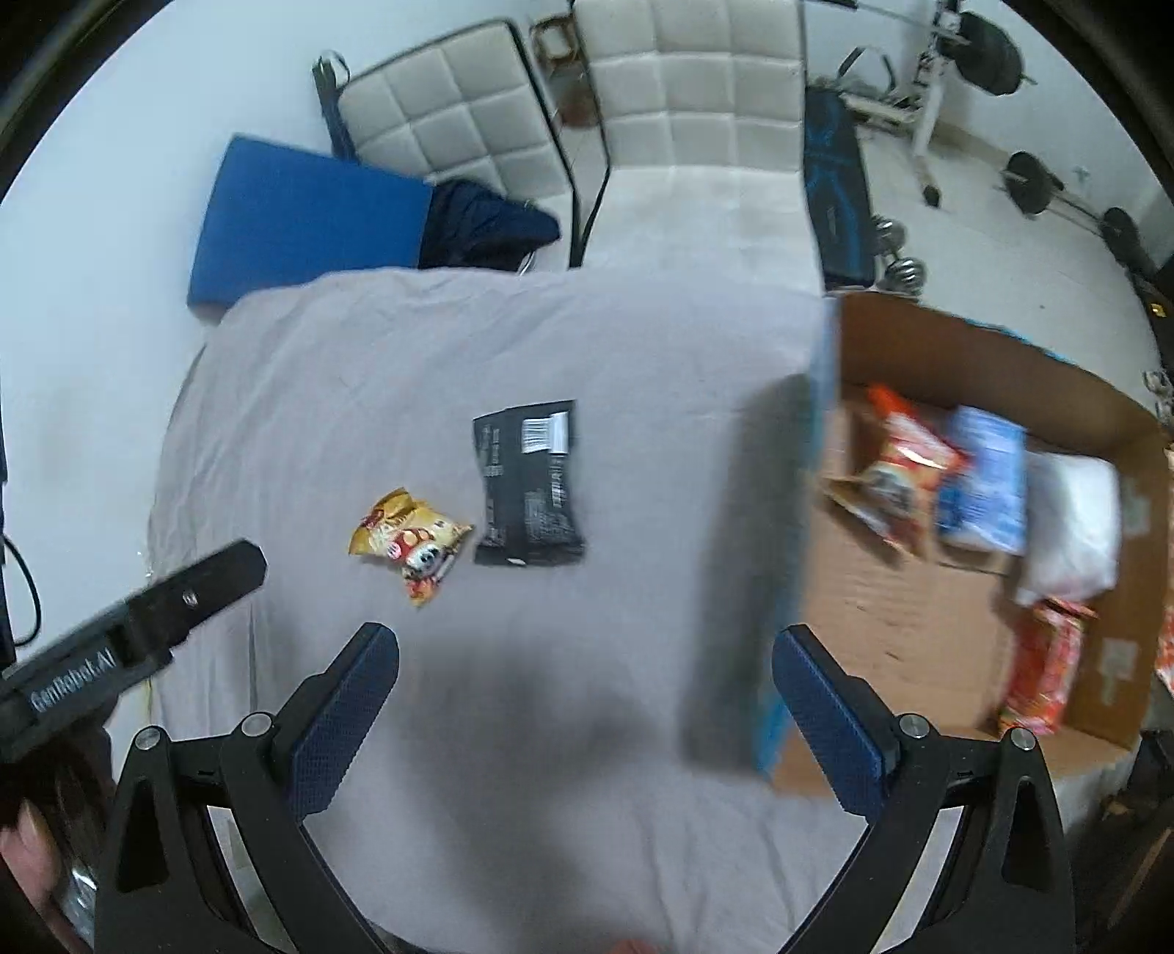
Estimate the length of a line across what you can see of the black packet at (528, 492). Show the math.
Actual span ≈ 12.3 cm
Opposite edges: (526, 405), (530, 566)
Span in the image = √((530 - 526)² + (566 - 405)²) = 161 px
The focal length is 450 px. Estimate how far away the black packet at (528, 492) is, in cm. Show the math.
Depth = focal length · actual span / span in the image = 450 · 12.3 / 161 = 34.4 cm
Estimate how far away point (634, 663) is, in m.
0.296
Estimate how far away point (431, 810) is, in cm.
30.6
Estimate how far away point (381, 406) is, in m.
0.388
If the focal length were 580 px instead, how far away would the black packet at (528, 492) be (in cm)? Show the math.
Depth = focal length · actual span / span in the image = 580 · 12.3 / 161 = 44.3 cm
